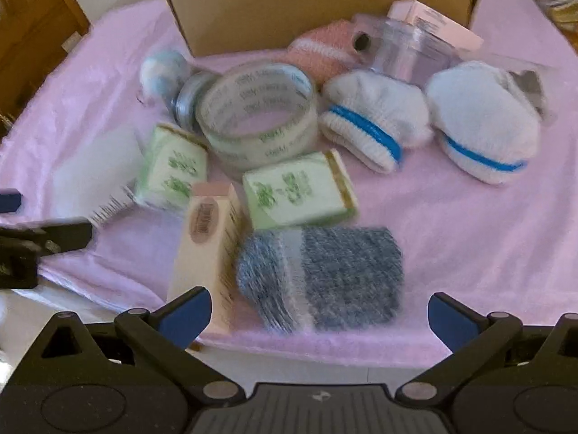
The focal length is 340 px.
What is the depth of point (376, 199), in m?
0.216
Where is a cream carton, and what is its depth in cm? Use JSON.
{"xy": [206, 247], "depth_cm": 16.5}
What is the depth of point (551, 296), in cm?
17.0
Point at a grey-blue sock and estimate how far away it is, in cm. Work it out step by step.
Position in the image: (327, 275)
Edge pixels: (236, 282), (403, 274)
Span in pixels = √((403 - 236)² + (282 - 274)²) = 167 px
Physical span ≈ 8.0 cm
Distance = focal length × physical span / span in pixels = 340 × 8.0 / 167 = 16.3 cm
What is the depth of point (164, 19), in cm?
39.6
